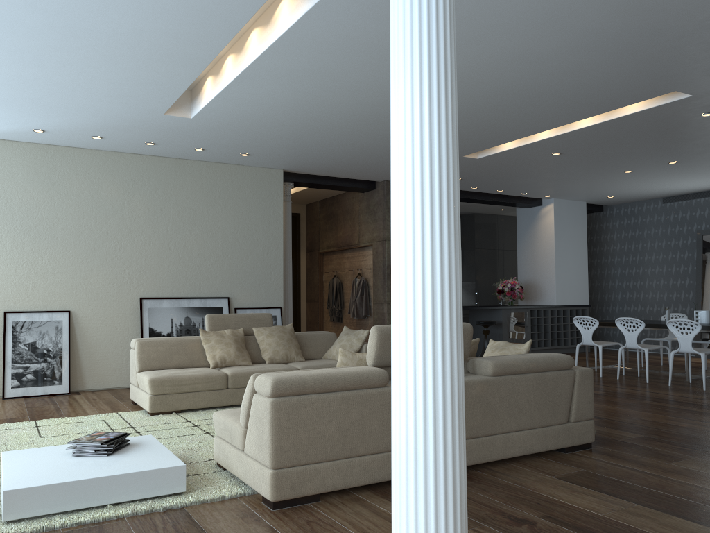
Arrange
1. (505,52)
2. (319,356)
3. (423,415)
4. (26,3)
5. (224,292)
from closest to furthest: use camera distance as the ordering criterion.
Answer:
(423,415) → (26,3) → (505,52) → (319,356) → (224,292)

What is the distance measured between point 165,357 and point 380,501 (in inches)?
146

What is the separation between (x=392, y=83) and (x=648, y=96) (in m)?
5.21

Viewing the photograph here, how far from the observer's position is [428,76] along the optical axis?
4.79ft

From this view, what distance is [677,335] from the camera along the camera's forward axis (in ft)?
24.6

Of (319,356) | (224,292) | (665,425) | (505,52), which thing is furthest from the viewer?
(224,292)

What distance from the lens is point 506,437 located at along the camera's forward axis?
4068mm

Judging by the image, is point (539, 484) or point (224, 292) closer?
point (539, 484)

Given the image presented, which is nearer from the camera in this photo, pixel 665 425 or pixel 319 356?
pixel 665 425

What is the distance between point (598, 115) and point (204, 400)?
5.13 meters

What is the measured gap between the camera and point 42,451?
380 centimetres

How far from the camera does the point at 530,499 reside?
11.1 feet

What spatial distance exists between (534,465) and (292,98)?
381 centimetres

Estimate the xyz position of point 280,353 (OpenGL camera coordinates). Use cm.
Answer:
(-83, -97, -687)

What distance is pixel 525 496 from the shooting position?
3.44 metres

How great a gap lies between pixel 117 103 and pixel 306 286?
22.4 ft

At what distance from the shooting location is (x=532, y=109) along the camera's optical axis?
20.3 ft

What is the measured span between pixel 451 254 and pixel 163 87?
15.5ft

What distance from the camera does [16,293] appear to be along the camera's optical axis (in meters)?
7.20

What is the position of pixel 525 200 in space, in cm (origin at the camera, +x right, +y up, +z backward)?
(330, 128, -1187)

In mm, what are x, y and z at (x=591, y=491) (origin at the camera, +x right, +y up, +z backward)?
(1356, -1289, -3522)

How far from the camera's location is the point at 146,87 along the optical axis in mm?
5476

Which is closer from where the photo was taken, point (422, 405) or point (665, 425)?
point (422, 405)
